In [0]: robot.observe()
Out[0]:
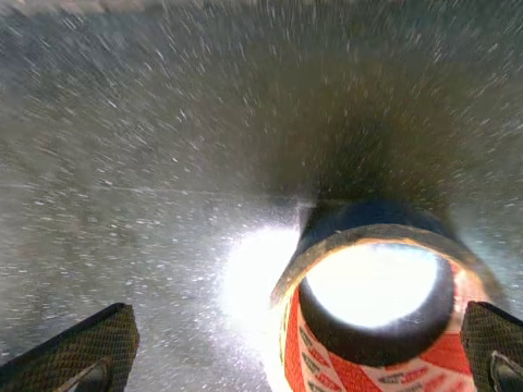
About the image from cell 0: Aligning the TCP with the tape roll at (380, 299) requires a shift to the right.
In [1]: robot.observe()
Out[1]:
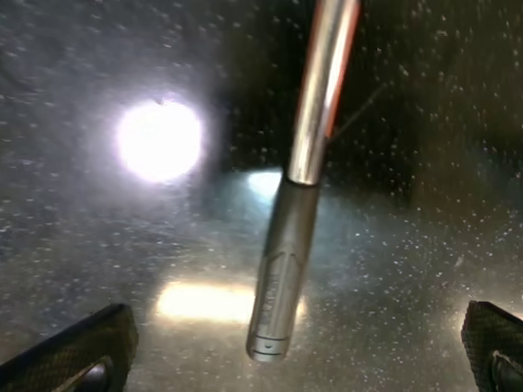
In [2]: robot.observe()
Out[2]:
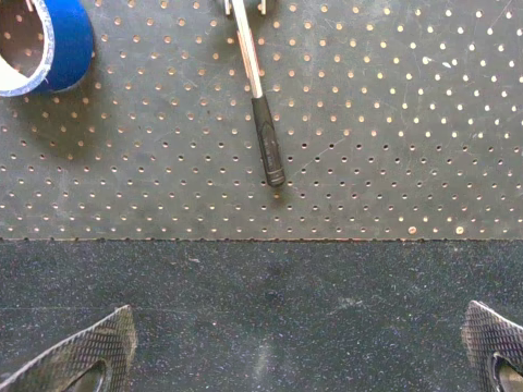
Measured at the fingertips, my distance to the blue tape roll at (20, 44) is 34 cm.
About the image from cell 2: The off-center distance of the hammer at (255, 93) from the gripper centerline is 4 cm left.
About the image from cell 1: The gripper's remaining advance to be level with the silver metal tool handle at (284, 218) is 3 cm.
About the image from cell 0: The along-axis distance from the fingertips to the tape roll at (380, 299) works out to 6 cm.
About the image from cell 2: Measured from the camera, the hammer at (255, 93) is 30 cm away.
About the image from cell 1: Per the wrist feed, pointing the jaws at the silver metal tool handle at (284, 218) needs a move up.
